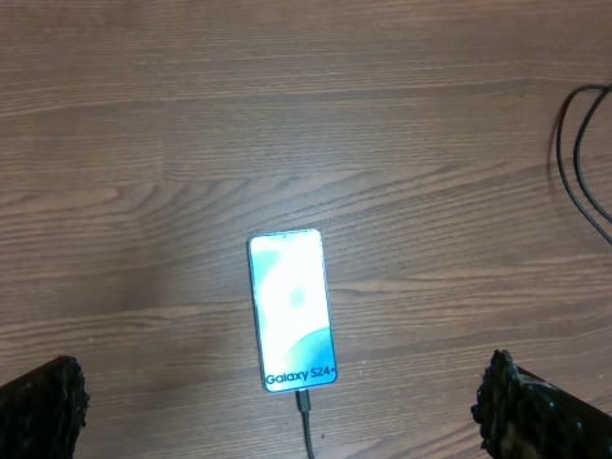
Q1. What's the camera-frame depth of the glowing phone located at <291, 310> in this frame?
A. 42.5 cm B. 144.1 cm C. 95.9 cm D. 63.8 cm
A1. A. 42.5 cm

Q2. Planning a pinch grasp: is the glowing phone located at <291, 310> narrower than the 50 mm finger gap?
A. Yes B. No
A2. B. No

